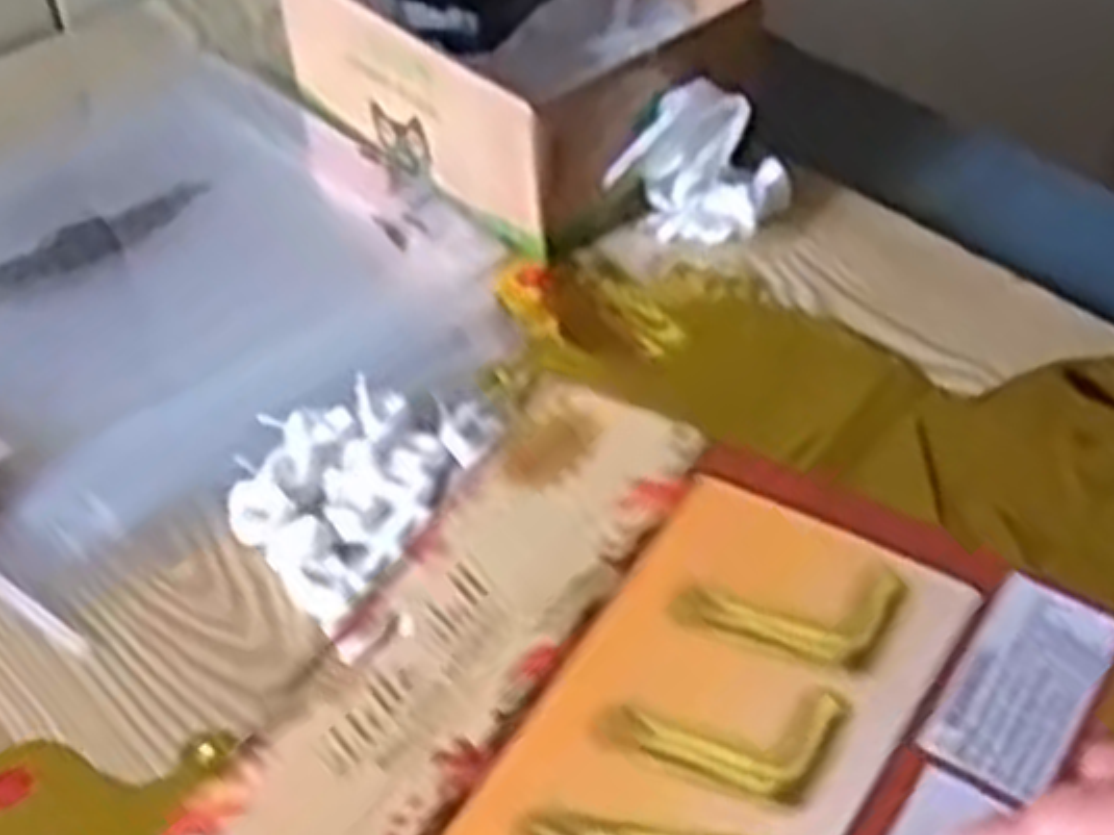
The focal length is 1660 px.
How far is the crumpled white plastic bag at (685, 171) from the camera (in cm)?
65.7
